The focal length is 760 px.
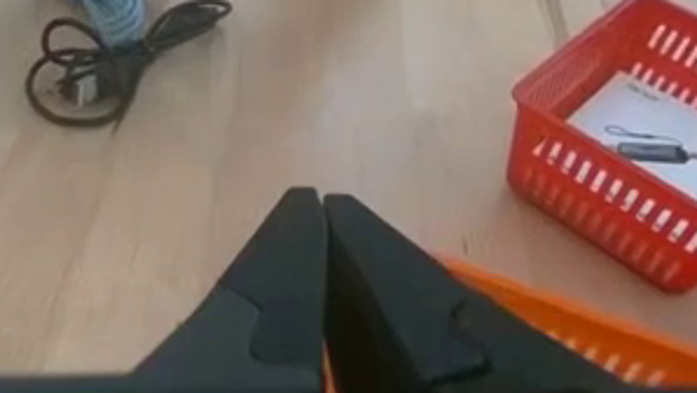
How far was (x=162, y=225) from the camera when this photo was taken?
1.060 ft

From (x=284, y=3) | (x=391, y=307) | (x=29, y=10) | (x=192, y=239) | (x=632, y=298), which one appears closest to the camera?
(x=391, y=307)

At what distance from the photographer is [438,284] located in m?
0.08

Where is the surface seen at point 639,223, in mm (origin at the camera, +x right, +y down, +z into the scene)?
(123, 10, 343)

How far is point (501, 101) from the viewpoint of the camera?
0.44 metres

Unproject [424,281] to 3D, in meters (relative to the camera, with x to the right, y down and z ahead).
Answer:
(0.007, 0.009, 0.081)

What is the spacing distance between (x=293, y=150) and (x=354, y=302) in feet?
0.95

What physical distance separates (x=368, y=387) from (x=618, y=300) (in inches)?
11.55

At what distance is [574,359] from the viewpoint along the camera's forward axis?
0.07 metres

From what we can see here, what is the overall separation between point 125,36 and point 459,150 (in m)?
0.18

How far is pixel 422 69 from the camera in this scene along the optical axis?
1.453ft

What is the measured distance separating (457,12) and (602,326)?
275 millimetres

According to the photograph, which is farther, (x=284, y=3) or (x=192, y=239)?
(x=284, y=3)

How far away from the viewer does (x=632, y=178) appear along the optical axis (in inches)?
13.08

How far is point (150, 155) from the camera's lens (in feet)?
1.15

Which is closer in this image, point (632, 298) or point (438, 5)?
point (632, 298)

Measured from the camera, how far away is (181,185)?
341mm

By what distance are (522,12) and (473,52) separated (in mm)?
70

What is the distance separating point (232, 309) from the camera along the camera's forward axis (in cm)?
7.1

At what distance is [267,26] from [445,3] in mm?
128

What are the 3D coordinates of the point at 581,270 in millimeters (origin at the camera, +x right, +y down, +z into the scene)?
(103, 32, 361)

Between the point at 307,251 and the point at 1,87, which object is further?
the point at 1,87

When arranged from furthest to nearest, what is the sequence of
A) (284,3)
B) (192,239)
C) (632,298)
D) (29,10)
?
(284,3)
(29,10)
(632,298)
(192,239)
